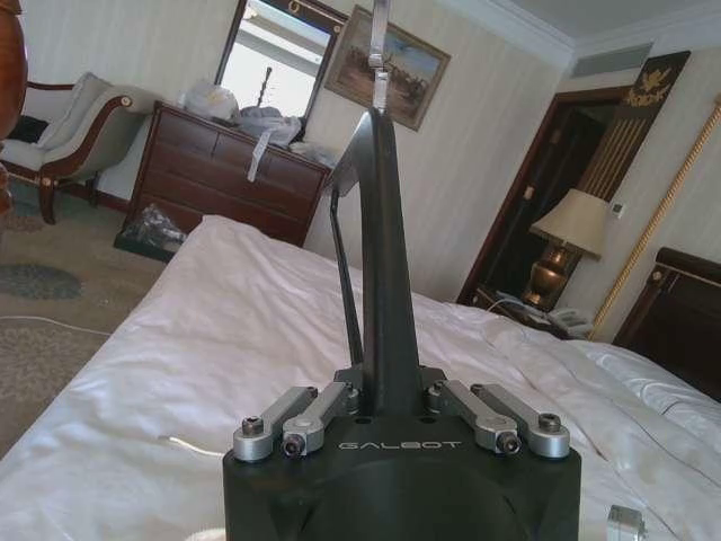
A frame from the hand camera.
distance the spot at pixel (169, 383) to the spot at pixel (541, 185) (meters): 3.68
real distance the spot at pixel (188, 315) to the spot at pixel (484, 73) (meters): 3.42
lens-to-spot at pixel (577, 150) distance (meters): 3.54
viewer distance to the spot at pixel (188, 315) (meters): 0.86
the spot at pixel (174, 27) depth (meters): 3.03
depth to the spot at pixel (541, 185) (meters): 3.73
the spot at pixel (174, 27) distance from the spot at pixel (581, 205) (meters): 2.91
